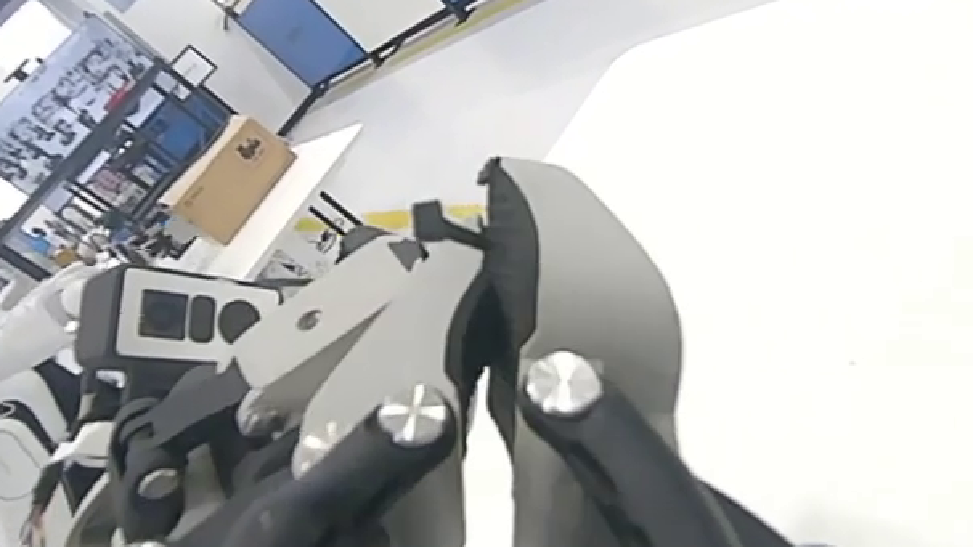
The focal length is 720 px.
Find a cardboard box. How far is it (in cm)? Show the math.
Position in the image: (215, 194)
Edge pixels: (193, 223), (268, 131)
Apparent size = sqrt((268 - 193)^2 + (223 - 131)^2) = 119 px
Actual size ≈ 29.3 cm
Distance from the camera = focal length * actual size / apparent size = 720 * 29.3 / 119 = 177.3 cm
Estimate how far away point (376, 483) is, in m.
0.08
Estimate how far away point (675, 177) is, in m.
0.52
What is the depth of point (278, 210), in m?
1.65
